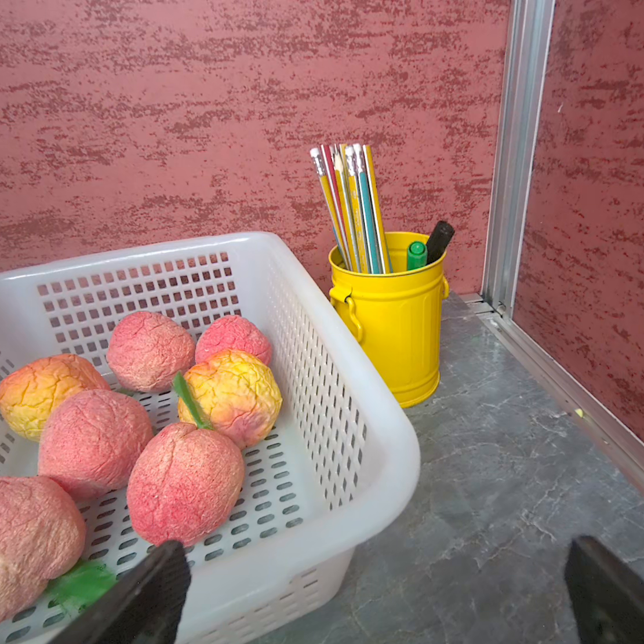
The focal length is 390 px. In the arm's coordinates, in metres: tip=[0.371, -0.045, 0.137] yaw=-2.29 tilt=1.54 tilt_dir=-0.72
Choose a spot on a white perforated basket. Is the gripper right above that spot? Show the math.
White perforated basket: at (135, 255)
Spot straight below the gripper: below the picture
Gap right in the picture ≈ -0.219 m
Gap up in the picture ≈ 0.284 m
Picture right, in the arm's axes = (cos(yaw), sin(yaw)) = (cos(-2.29), sin(-2.29)) = (-0.659, -0.752)
Picture up, in the arm's axes = (-sin(yaw), cos(yaw)) = (0.752, -0.659)
Move = gap right × picture right + gap up × picture up = -0.219 × (-0.659, -0.752) + 0.284 × (0.752, -0.659) = (0.358, -0.022) m
Target = tip + move = (0.371, -0.045) + (0.358, -0.022) = (0.729, -0.067) m
Distance to move = √(0.358² + (-0.022)²) = 0.359 m
Lined up (within 0.02 m)? 0.359 ≥ 0.02, so no
